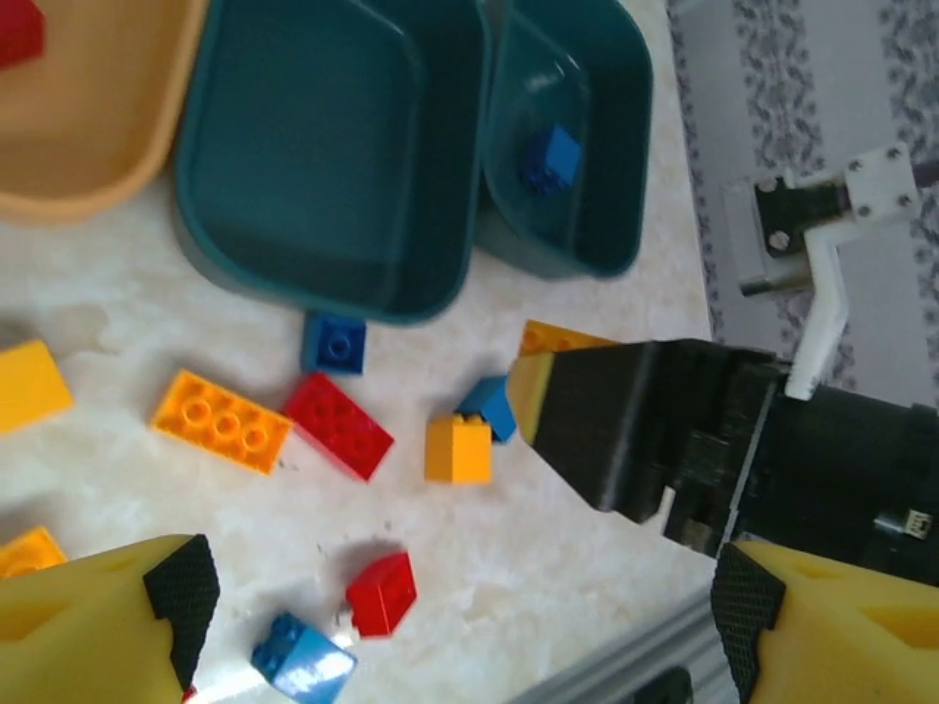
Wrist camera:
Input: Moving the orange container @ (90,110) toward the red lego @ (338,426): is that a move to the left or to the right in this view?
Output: right
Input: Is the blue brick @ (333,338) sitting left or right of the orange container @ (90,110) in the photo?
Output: right
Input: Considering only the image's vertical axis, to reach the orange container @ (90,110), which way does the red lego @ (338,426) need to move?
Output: up
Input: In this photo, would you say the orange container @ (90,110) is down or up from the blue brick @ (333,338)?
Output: up
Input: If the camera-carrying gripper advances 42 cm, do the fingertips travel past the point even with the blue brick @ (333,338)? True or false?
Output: true
